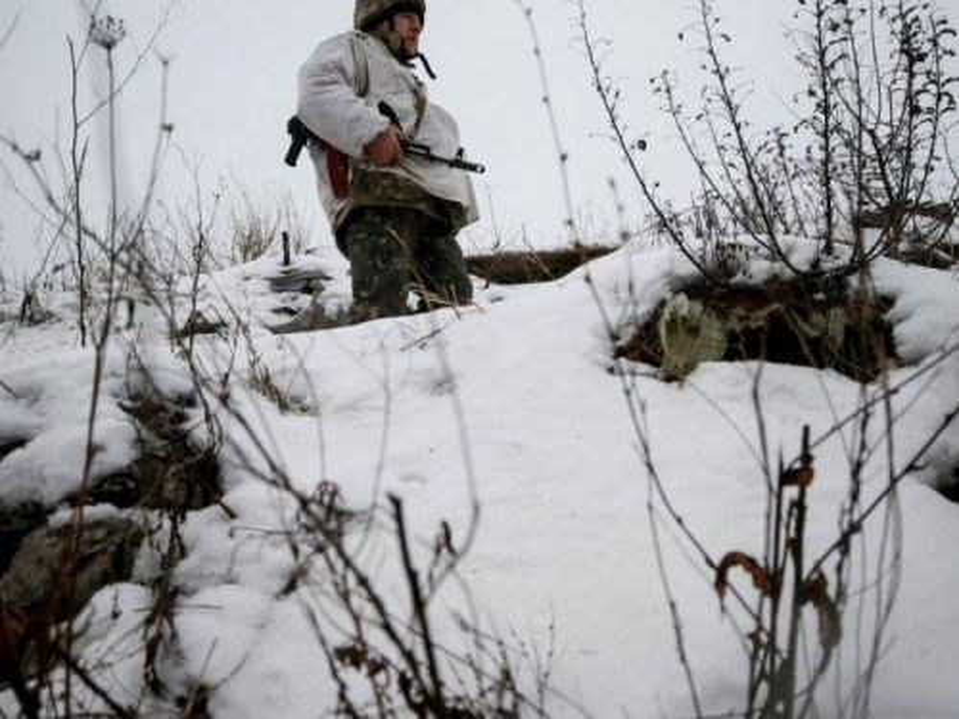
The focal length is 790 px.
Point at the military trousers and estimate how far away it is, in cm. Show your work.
Location: (401, 261)
Opposite edges: (342, 240), (470, 286)
Size in pixels = sqrt((470 - 342)^2 + (286 - 240)^2) = 136 px
Physical size: about 51.0 cm
Distance = focal length * physical size / size in pixels = 790 * 51.0 / 136 = 296.2 cm
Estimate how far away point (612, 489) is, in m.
1.834
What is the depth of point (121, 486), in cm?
187.5
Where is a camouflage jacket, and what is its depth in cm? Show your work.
Location: (359, 121)
Opposite edges: (317, 48), (457, 227)
Size in pixels = sqrt((457 - 317)^2 + (227 - 48)^2) = 227 px
Physical size: about 85.0 cm
Distance = focal length * physical size / size in pixels = 790 * 85.0 / 227 = 295.8 cm
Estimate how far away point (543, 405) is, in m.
2.163
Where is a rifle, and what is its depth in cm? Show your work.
Location: (340, 158)
Opposite edges: (290, 139), (484, 167)
Size in pixels = sqrt((484 - 290)^2 + (167 - 139)^2) = 196 px
Physical size: about 74.3 cm
Distance = focal length * physical size / size in pixels = 790 * 74.3 / 196 = 299.5 cm
